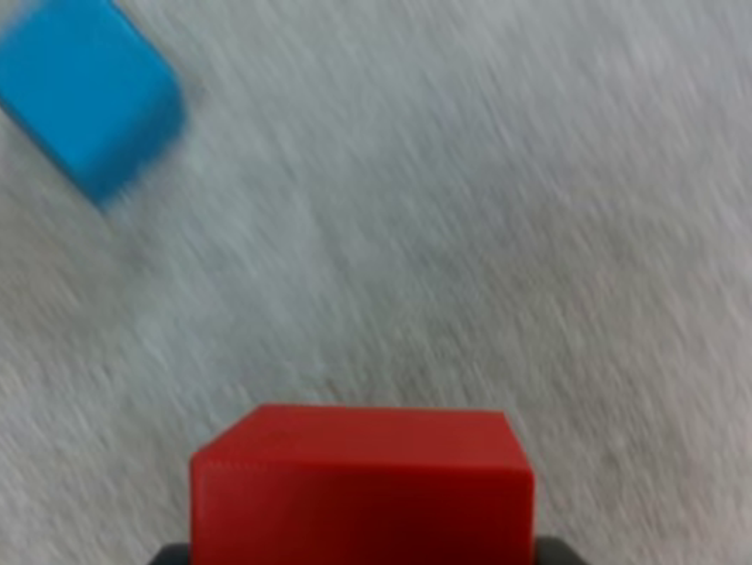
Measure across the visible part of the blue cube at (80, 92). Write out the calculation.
Physical size: about 3.8 cm
Opposite edges: (32, 137), (142, 36)
Size in the image = sqrt((142 - 32)^2 + (137 - 36)^2) = 149 px
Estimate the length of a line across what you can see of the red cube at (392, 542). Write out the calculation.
Physical size: about 3.8 cm
Opposite edges: (192, 542), (532, 542)
Size in the image = 532 - 192 = 340 px
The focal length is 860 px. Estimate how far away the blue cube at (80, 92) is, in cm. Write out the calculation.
Distance = focal length * physical size / size in the image = 860 * 3.8 / 149 = 21.9 cm
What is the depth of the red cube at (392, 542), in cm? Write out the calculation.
Distance = focal length * physical size / size in the image = 860 * 3.8 / 340 = 9.6 cm
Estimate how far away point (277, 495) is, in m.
0.096
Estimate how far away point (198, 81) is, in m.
0.243
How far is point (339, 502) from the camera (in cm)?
9.6
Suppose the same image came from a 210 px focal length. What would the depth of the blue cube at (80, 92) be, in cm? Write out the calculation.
Distance = focal length * physical size / size in the image = 210 * 3.8 / 149 = 5.4 cm
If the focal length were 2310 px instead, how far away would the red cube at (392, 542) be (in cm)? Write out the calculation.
Distance = focal length * physical size / size in the image = 2310 * 3.8 / 340 = 25.8 cm
